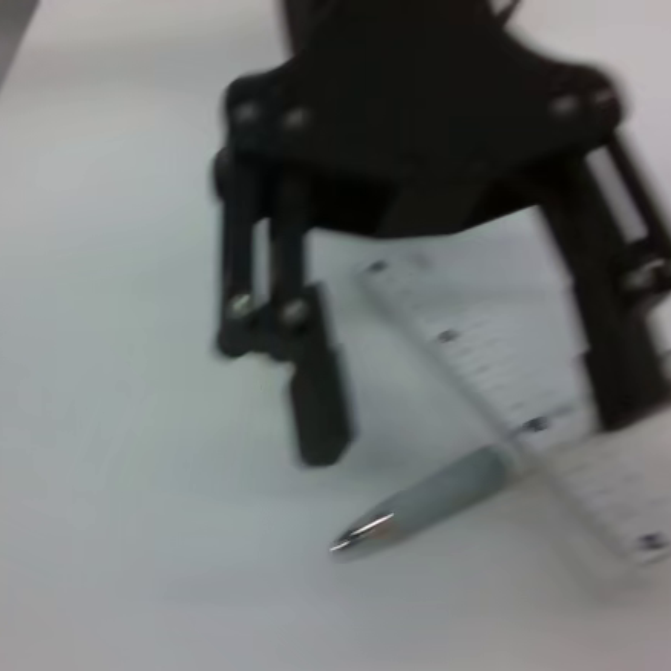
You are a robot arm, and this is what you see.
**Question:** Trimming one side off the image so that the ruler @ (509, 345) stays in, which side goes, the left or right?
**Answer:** Left

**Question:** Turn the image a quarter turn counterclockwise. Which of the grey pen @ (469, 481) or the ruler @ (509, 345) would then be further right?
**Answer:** The grey pen

